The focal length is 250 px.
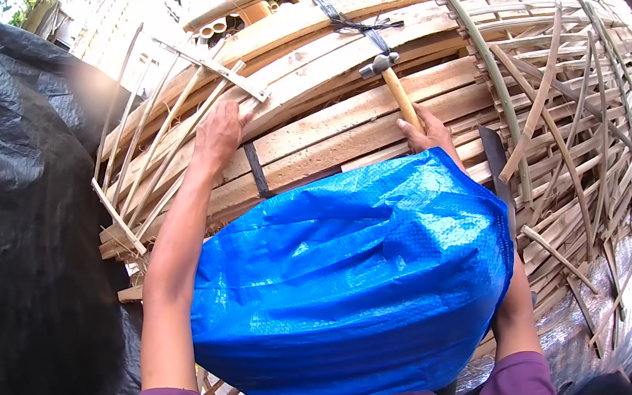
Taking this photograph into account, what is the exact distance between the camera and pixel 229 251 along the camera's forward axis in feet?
1.209

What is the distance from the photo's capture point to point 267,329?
9.86 inches

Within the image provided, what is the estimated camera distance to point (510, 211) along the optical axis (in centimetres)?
34.6

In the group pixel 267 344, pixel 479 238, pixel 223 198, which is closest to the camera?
pixel 479 238

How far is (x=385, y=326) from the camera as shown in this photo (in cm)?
21.4

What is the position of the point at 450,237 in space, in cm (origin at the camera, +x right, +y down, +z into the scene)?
(12.0, 3.5, 19.5)

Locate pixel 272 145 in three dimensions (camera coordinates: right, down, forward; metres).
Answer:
(-0.080, -0.097, 0.454)

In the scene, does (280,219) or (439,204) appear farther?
(280,219)

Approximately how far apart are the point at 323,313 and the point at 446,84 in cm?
41.8

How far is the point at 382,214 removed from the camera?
0.258 metres

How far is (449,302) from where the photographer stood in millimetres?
199

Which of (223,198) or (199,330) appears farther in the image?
(223,198)

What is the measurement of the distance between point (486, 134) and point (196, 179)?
490 millimetres

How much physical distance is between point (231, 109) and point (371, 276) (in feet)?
1.139

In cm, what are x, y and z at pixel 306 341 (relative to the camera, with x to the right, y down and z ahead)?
(-0.9, 15.6, 23.6)

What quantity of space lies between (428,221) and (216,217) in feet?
1.418

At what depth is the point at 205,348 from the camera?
0.963 ft

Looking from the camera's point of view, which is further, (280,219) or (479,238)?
(280,219)

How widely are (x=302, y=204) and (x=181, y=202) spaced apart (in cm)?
17.6

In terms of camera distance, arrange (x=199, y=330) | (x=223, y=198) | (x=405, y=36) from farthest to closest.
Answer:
(x=223, y=198) > (x=405, y=36) > (x=199, y=330)

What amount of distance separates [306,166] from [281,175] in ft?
0.166

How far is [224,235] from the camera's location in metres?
0.377

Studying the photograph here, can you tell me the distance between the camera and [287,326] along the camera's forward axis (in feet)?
0.810
